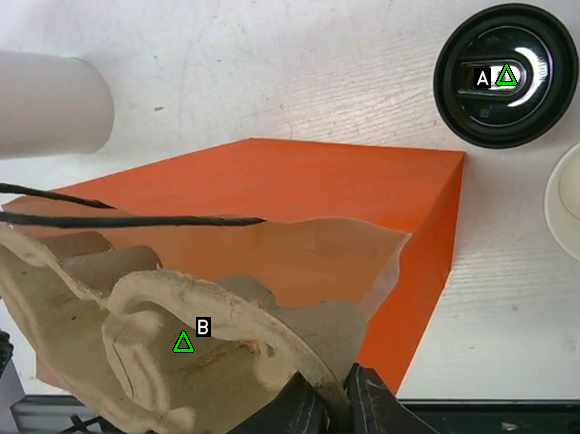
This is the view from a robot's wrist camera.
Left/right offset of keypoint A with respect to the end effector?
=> Looks like 4.2 inches right.
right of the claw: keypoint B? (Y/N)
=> N.
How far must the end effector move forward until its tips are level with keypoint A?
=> 7.7 inches along the approach axis.
